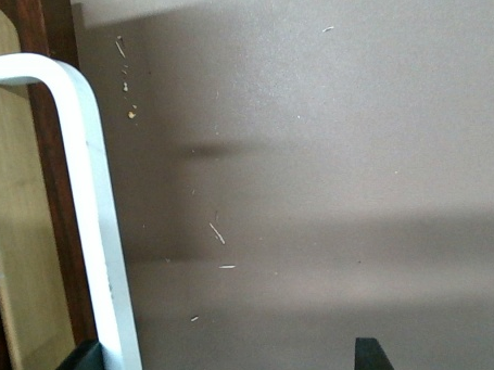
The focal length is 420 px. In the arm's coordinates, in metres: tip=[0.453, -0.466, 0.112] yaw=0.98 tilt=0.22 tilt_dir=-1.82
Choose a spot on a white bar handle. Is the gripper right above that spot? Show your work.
White bar handle: at (24, 67)
Spot straight below the gripper: (280, 252)
Error right in the picture ≈ -0.060 m
Error up in the picture ≈ 0.106 m
Picture right, in the arm's axes = (cos(yaw), sin(yaw)) = (cos(0.98), sin(0.98)) = (0.557, 0.830)
Picture up, in the arm's axes = (-sin(yaw), cos(yaw)) = (-0.830, 0.557)
Move = error right × picture right + error up × picture up = -0.060 × (0.557, 0.830) + 0.106 × (-0.830, 0.557) = (-0.121, 0.009) m
Target = tip + move = (0.453, -0.466) + (-0.121, 0.009) = (0.332, -0.457) m
Length of the move = √((-0.121)² + 0.009²) = 0.121 m
Lined up (within 0.02 m)? 0.121 ≥ 0.02, so no
